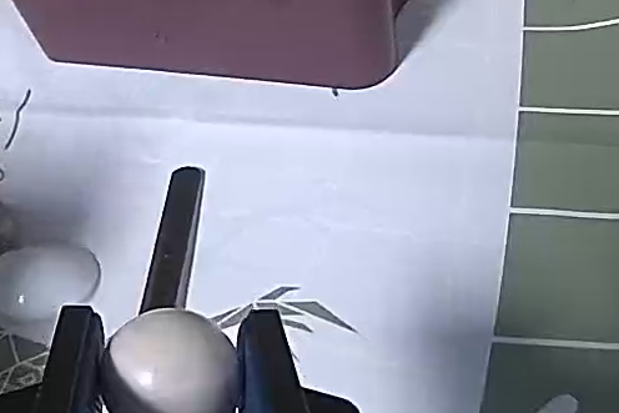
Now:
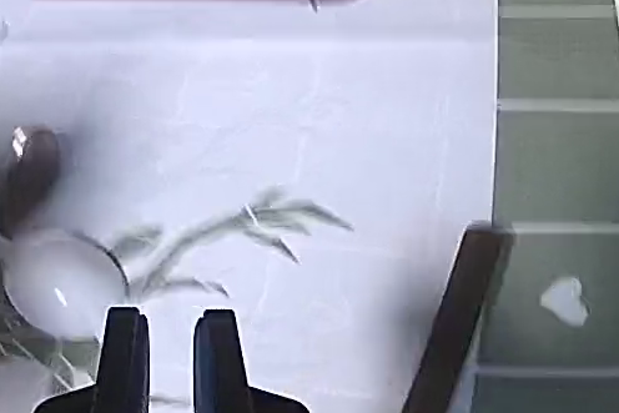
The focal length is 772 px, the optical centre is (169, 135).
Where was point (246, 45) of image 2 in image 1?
[265, 130]
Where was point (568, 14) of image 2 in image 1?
[590, 113]
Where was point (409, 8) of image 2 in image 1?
[431, 100]
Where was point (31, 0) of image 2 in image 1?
[56, 67]
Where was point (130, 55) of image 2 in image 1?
[149, 133]
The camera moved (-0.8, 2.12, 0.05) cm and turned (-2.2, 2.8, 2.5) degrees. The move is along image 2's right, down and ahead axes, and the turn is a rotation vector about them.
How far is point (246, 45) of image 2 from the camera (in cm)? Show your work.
Match in image 1: (265, 130)
Lens distortion: small
Corrected for the turn = (265, 130) rotated by (2.2, -2.8, -2.5) degrees = (226, 97)
Shift in y = 97 - 45 = 52 px
Pixels from centre = 97 - 135 = -38 px
Depth = (focal length * move down - pixels from centre * move ahead) / shift = (772 * 2.12 - (-38) * 0.05) / 52 = (1636.64 - (-1.9)) / 52 = 1638.54 / 52 = 31.5 cm
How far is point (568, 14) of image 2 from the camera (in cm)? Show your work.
Match in image 1: (590, 113)
Lens distortion: too large to triangulate
Depth by eye: about 26.1 cm
